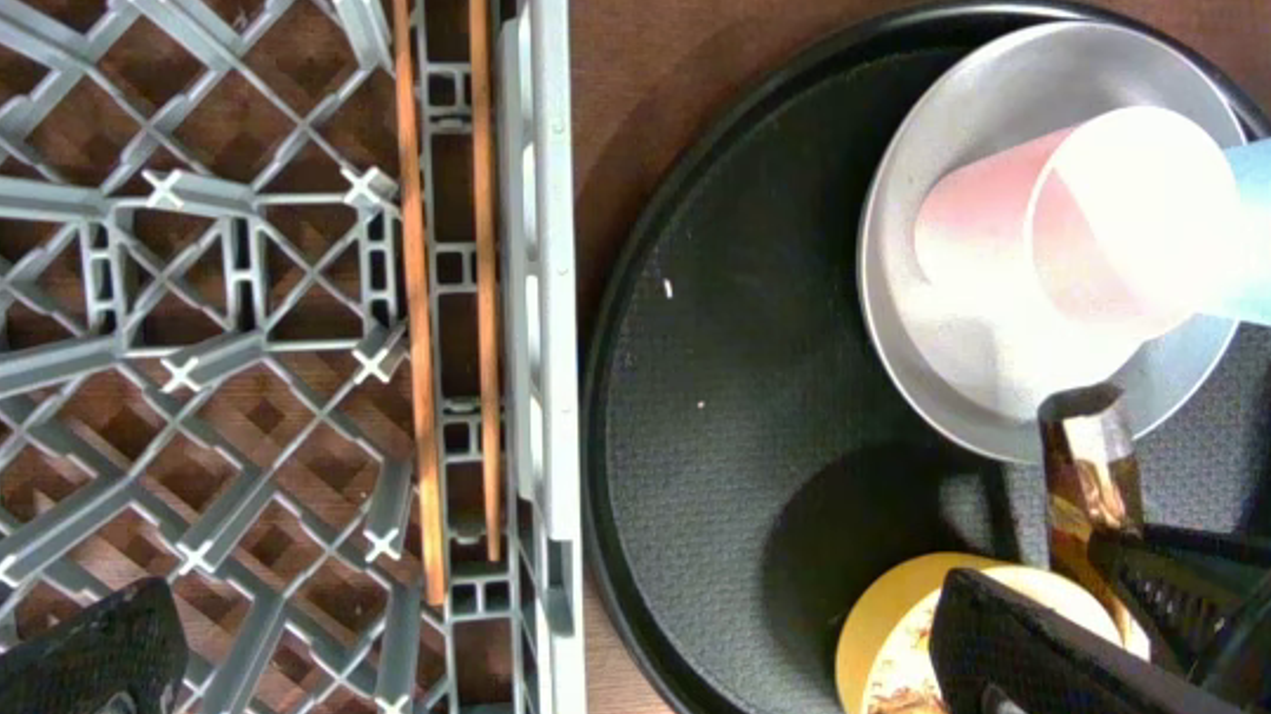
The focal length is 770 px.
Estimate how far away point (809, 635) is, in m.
0.351
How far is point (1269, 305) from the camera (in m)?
0.266
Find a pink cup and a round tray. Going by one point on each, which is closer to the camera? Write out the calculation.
Pink cup: pixel (1067, 227), depth ≈ 25.7 cm
Round tray: pixel (779, 484), depth ≈ 34.0 cm
Depths: 25.7 < 34.0
Answer: pink cup
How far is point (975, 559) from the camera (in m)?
0.344
